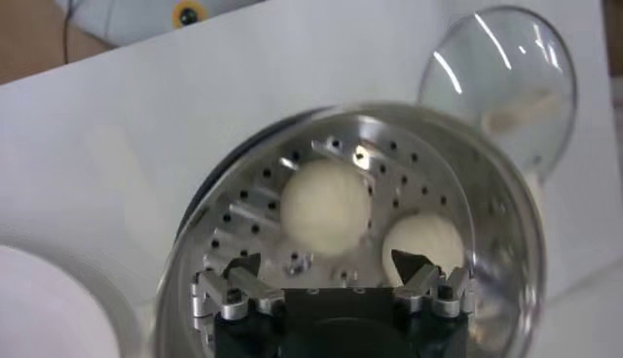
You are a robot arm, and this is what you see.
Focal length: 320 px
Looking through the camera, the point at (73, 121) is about 0.345 m away.
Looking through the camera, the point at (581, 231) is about 0.577 m away.
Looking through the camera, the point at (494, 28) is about 0.464 m away.
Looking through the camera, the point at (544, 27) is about 0.486 m away.
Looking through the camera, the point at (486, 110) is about 0.480 m away.
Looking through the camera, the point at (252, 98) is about 0.392 m away.
